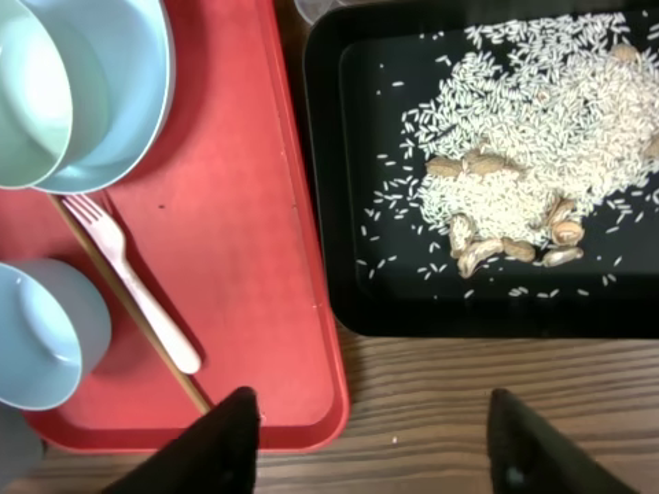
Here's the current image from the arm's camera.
Between the wooden chopstick seen at (84, 240) and the image centre, which has the larger pixel x-coordinate, the object or the centre? Format: JSON
=> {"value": "the centre"}
To get the wooden chopstick seen at (84, 240) out of the picture by the shortest sideways route, do I slide it left or right? Format: JSON
=> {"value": "left"}
